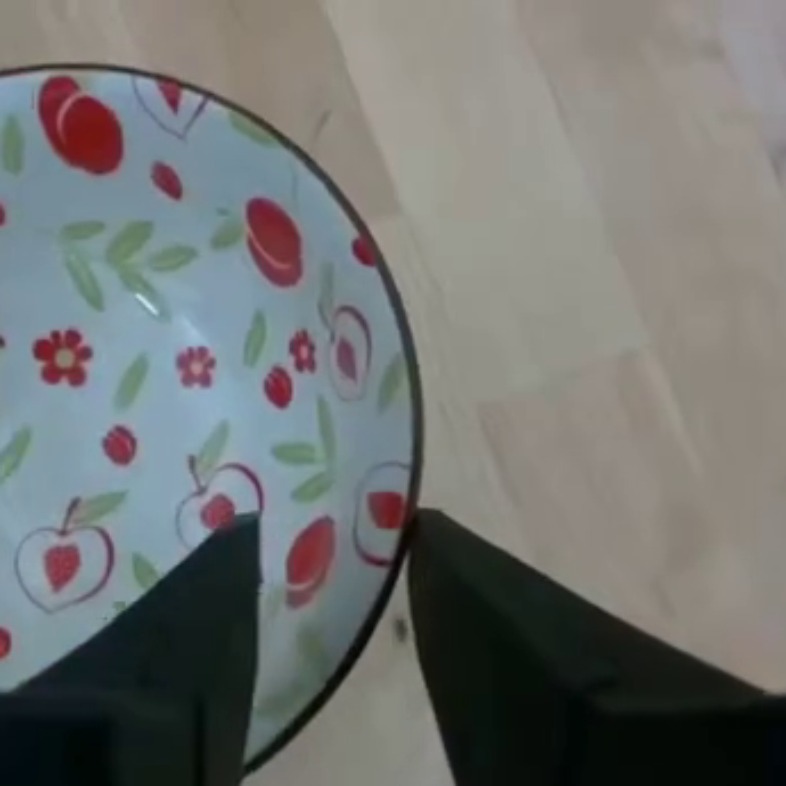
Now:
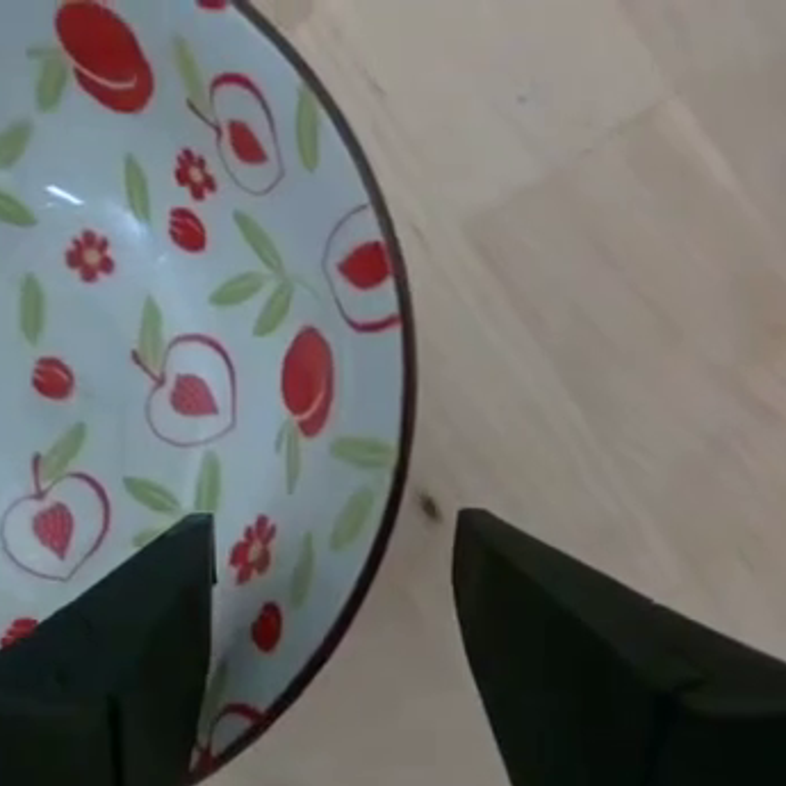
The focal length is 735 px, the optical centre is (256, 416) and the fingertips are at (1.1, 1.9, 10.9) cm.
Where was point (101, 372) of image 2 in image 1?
[157, 459]
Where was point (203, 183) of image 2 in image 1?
[307, 361]
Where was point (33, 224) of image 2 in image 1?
[165, 321]
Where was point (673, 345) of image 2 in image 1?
[613, 542]
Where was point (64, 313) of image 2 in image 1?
[155, 399]
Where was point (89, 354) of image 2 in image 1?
[156, 441]
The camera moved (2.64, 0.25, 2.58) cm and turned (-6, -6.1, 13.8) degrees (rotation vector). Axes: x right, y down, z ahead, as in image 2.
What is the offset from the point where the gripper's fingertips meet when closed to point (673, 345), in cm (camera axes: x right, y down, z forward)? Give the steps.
Same point in image 1: (613, 542)
Lens distortion: small
Without the rotation = (613, 542) rotated by (6, 6.1, -13.8) degrees = (724, 367)
Shift in x = 724 - 673 = 51 px
Pixels from centre = 724 - 256 = 468 px
Depth = (focal length * move right - pixels from centre * move ahead) / shift = (735 * 2.64 - 468 * 2.58) / 51 = (1940.4 - 1207.44) / 51 = 732.96 / 51 = 14.4 cm
Right of the camera = (x - centre x) * depth / focal length = (673 - 256) * 14.4 / 735 = 8.2 cm
Down from the camera = (y - centre y) * depth / focal length = (345 - 416) * 14.4 / 735 = -1.4 cm
From the fingertips = (right, down, depth) - fingertips = (8.2, -1.4, 14.4) - (1.1, 1.9, 10.9) = (7.1, -3.3, 3.5) cm
Between the fingers? no
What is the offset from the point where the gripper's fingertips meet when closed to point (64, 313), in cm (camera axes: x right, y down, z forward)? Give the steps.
Same point in image 1: (155, 399)
Lens distortion: small
Without the rotation = (155, 399) rotated by (6, 6.1, -13.8) degrees = (222, 338)
Shift in x = 222 - 64 = 158 px
Pixels from centre = 222 - 256 = -34 px
Depth = (focal length * move right - pixels from centre * move ahead) / shift = (735 * 2.64 - (-34) * 2.58) / 158 = (1940.4 - (-87.72)) / 158 = 2028.12 / 158 = 12.8 cm
Right of the camera = (x - centre x) * depth / focal length = (64 - 256) * 12.8 / 735 = -3.3 cm
Down from the camera = (y - centre y) * depth / focal length = (313 - 416) * 12.8 / 735 = -1.8 cm
From the fingertips = (right, down, depth) - fingertips = (-3.3, -1.8, 12.8) - (1.1, 1.9, 10.9) = (-4.4, -3.7, 1.9) cm
Between the fingers? no
